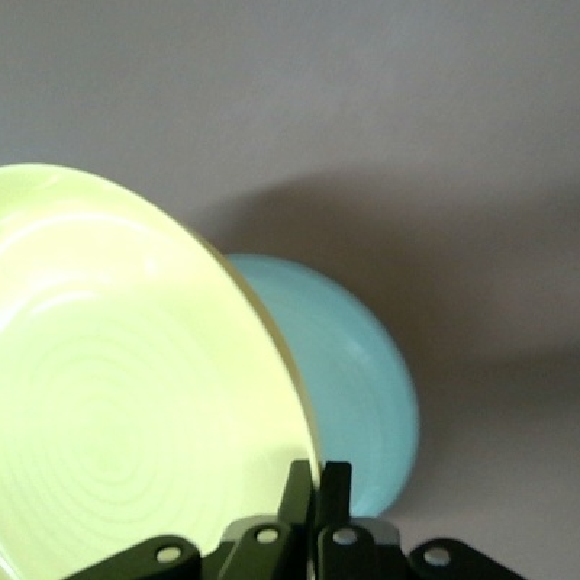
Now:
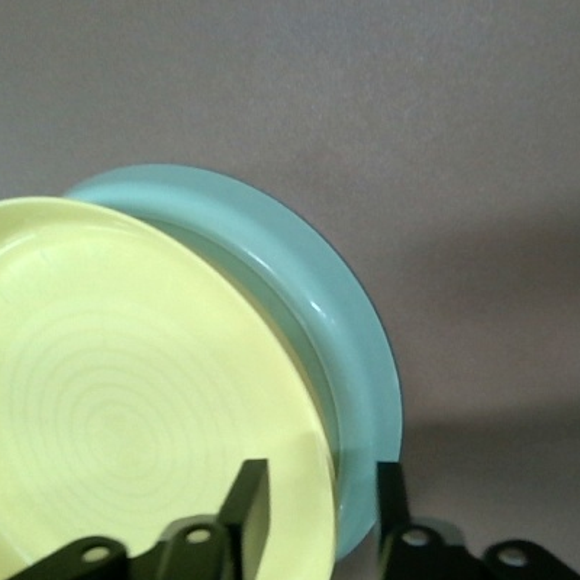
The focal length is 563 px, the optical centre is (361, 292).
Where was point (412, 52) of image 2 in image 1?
[424, 211]
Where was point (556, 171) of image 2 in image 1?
[512, 293]
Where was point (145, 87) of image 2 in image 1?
[240, 210]
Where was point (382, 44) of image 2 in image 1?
[404, 203]
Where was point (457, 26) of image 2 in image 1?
[454, 199]
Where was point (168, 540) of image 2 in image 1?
on the gripper
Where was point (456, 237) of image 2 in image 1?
[447, 327]
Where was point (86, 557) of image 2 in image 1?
on the gripper
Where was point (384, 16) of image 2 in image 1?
[407, 187]
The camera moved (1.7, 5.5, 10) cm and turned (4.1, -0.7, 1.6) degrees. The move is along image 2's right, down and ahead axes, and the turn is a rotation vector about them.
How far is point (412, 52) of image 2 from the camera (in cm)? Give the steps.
Same point in image 1: (424, 211)
Lens distortion: small
Without the rotation = (424, 211) rotated by (-4.1, 0.7, -1.6) degrees = (429, 250)
Disparity in y = 250 − 52 = 198 px
Pixels from centre = 250 − 292 = -42 px
Depth = (focal length × move down − pixels from centre × move ahead) ÷ disparity = (563 × 5.5 − (-42) × 10) ÷ 198 = (3096.5 − (-420)) ÷ 198 = 3516.5 ÷ 198 = 17.8 cm
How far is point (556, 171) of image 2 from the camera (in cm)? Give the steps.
Same point in image 1: (512, 293)
Lens distortion: small
Without the rotation = (512, 293) rotated by (-4.1, 0.7, -1.6) degrees = (520, 329)
Disparity in y = 329 − 171 = 158 px
Pixels from centre = 329 − 292 = 37 px
Depth = (focal length × move down − pixels from centre × move ahead) ÷ disparity = (563 × 5.5 − 37 × 10) ÷ 158 = (3096.5 − 370) ÷ 158 = 2726.5 ÷ 158 = 17.3 cm
